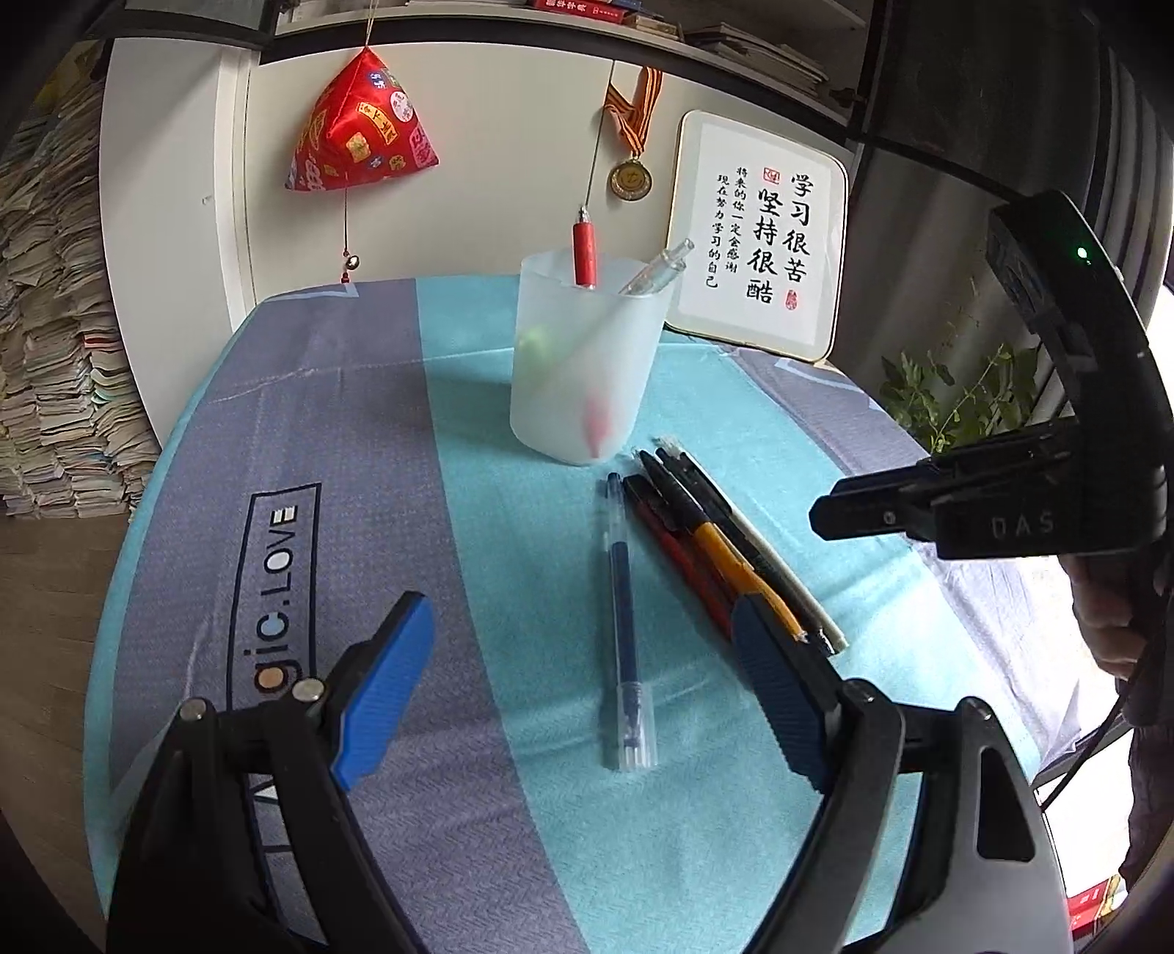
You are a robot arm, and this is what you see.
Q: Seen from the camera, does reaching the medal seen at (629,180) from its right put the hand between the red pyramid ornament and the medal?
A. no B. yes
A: A
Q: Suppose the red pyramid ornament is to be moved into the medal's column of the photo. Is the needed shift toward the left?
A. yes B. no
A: B
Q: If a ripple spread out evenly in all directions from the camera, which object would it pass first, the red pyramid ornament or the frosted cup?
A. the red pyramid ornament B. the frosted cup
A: B
